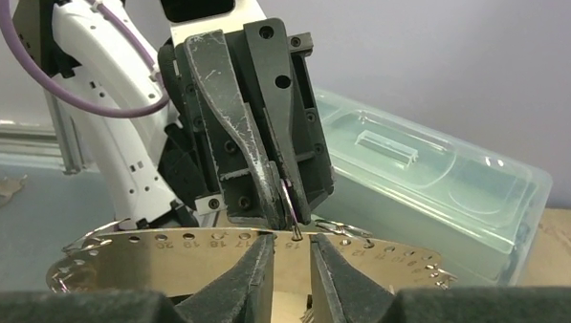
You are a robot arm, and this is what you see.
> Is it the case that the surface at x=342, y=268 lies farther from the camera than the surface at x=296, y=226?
No.
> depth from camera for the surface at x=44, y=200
74.9 cm.
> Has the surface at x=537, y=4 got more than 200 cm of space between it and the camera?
No.
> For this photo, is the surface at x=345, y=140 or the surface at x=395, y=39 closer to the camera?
The surface at x=345, y=140.
